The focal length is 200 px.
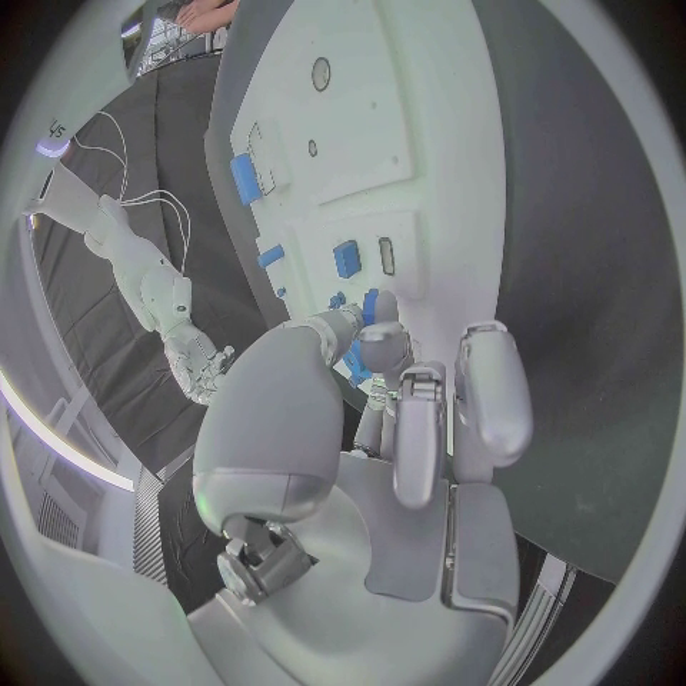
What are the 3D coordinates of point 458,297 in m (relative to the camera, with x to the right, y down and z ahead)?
(0.074, -0.025, 0.114)

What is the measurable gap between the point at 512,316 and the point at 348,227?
5.25 inches

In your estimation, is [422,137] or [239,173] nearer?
[422,137]

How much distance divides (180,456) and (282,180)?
5.089ft

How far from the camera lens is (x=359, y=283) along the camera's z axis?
6.95 inches

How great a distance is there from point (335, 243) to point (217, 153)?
464 mm

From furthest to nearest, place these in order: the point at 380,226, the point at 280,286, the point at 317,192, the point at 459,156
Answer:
the point at 280,286, the point at 317,192, the point at 380,226, the point at 459,156

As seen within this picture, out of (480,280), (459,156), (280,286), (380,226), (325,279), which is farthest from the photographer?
(280,286)

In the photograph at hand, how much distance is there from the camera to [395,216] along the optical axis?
113mm

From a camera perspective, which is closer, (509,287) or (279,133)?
(509,287)

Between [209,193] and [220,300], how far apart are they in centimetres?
50.6

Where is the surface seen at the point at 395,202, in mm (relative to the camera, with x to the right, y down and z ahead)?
(33, -77, 114)

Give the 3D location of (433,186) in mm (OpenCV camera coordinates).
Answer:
(50, -73, 90)

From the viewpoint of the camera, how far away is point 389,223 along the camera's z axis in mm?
119

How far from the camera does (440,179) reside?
0.278 feet

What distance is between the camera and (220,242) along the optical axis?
0.881m

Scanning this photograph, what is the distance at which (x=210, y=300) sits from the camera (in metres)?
0.985

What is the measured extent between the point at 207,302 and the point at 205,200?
1.546ft

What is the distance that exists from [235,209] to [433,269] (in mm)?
517

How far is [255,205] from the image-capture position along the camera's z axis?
0.290 m

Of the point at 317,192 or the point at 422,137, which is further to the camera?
the point at 317,192

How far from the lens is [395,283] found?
5.57 inches

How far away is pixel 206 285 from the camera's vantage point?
3.055 feet
